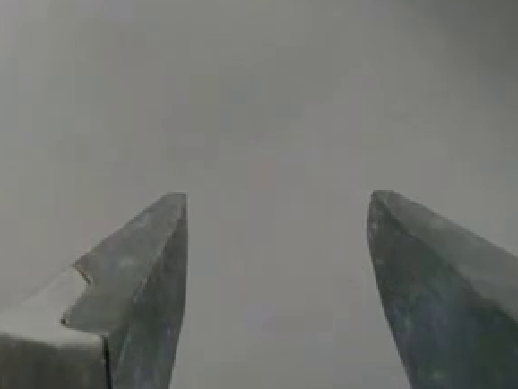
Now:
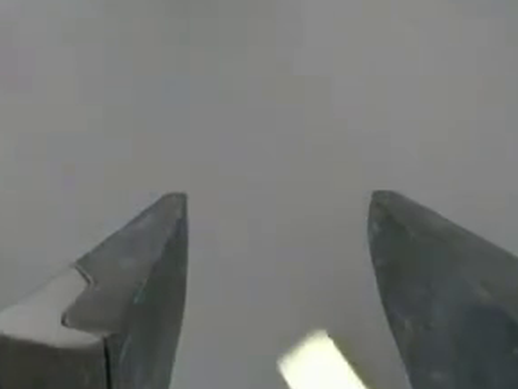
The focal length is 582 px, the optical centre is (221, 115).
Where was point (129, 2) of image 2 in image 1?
[47, 157]
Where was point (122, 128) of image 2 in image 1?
[47, 278]
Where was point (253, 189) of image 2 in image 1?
hidden
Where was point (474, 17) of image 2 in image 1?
[348, 141]
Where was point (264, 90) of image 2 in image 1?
hidden
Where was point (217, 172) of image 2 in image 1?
hidden
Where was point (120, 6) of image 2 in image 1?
[39, 162]
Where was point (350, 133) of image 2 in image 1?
[258, 256]
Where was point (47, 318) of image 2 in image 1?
on the gripper
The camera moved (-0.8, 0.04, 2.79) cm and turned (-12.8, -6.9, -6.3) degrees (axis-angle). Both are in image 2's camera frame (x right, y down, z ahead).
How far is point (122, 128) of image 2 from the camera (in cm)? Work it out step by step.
Same point in image 1: (47, 278)
Lens distortion: small
With the camera's turn undone = (47, 278) rotated by (12.8, 6.9, 6.3) degrees = (117, 126)
Disparity in x = 117 - 122 = -5 px, too small to triangulate
Depth by eye ~ 27.9 cm
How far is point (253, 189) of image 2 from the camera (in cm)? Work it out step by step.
Same point in image 1: hidden, so can't triangulate
Depth by eye ~ 25.0 cm
